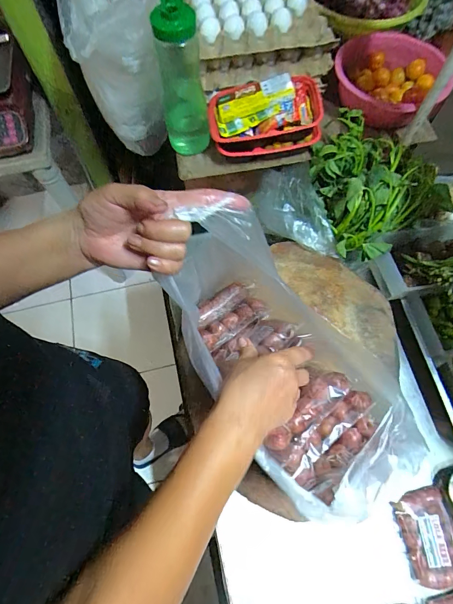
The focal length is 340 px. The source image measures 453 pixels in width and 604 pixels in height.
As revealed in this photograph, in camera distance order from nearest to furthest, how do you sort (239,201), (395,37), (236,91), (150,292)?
(239,201) < (236,91) < (395,37) < (150,292)

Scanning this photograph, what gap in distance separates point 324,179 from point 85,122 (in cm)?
72.2

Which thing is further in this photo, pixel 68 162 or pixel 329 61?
pixel 68 162

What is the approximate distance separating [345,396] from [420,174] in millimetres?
477

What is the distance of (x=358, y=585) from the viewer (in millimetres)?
580

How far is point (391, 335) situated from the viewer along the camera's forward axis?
607mm

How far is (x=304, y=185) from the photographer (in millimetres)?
671

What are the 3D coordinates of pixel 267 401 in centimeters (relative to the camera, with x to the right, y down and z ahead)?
(4.0, 9.8, 33.5)

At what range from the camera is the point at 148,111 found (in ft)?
2.317

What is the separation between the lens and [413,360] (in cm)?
71.9

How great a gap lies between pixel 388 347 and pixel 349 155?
363 mm

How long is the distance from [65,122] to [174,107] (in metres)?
0.454

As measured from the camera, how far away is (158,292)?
1401 millimetres

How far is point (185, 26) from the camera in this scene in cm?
50.1

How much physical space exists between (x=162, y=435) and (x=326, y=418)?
0.917 m

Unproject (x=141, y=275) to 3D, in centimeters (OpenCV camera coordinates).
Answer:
(-34.4, -10.8, 138.0)

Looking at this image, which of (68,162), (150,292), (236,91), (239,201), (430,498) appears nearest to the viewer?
(239,201)

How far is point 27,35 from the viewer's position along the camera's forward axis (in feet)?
2.505

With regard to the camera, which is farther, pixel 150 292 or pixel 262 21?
pixel 150 292

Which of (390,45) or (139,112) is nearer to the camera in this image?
(139,112)

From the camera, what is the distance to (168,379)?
4.200 ft

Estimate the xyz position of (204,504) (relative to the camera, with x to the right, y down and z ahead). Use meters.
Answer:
(-0.019, 0.181, 0.303)

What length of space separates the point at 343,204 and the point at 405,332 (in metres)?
0.306
